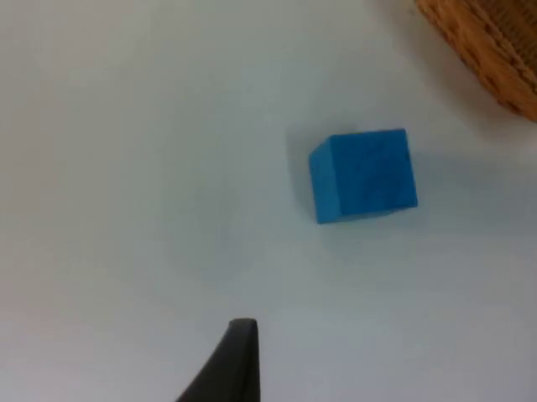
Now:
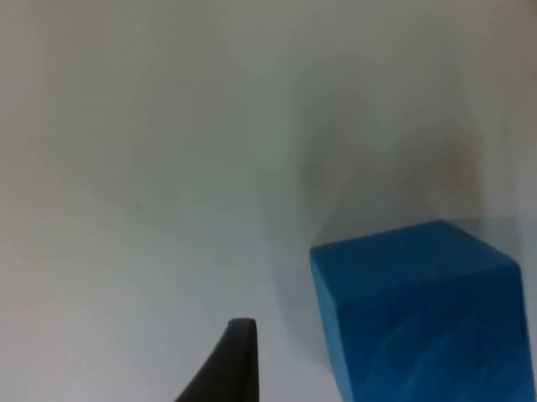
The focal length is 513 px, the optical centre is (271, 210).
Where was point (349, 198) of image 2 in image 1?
[329, 134]
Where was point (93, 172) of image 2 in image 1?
[206, 106]
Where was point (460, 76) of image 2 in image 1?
[379, 85]
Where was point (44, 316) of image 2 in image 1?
[171, 177]
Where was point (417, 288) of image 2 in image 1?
[365, 136]
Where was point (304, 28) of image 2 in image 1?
[310, 56]
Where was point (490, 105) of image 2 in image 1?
[393, 99]
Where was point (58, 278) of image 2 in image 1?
[181, 157]
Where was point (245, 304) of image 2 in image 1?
[275, 182]
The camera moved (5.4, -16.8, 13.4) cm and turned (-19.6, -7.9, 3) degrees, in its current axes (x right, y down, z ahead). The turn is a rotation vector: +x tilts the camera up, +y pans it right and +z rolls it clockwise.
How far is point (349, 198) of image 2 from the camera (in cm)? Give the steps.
Match in image 1: (329, 134)
Lens distortion: small
With the camera's turn undone = (329, 134) rotated by (19.6, 7.9, -3) degrees = (405, -74)
Disparity in y = -74 − 198 = -272 px
Pixels from centre = -74 − 210 = -284 px
Depth = (focal length × move down − pixels from centre × move ahead) / disparity = (513 × (-16.8) − (-284) × 13.4) / (-272) = (-8618.4 − (-3805.6)) / (-272) = -4812.8 / (-272) = 17.7 cm
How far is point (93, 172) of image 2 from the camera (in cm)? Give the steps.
Match in image 1: (206, 106)
Lens distortion: small
With the camera's turn undone = (206, 106) rotated by (19.6, 7.9, -3) degrees = (263, -95)
Disparity in y = -95 − 172 = -267 px
Pixels from centre = -95 − 210 = -305 px
Depth = (focal length × move down − pixels from centre × move ahead) / disparity = (513 × (-16.8) − (-305) × 13.4) / (-267) = (-8618.4 − (-4087)) / (-267) = -4531.4 / (-267) = 17.0 cm
